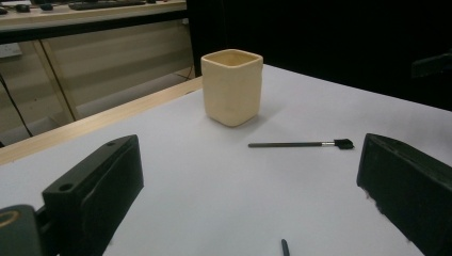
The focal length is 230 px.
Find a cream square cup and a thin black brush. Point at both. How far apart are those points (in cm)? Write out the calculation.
Cream square cup: at (231, 85), depth: about 35.0 cm
Thin black brush: at (302, 144), depth: about 35.5 cm
Offset in the image plane: about 14.0 cm
Depth offset = 35.5 - 35.0 = 0.5 cm
Distance = sqrt(offset in the image plane^2 + depth offset^2) = sqrt(14.0^2 + 0.5^2) = 14.0 cm
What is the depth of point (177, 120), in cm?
42.1
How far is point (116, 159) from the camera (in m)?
0.075
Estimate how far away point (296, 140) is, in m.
0.369
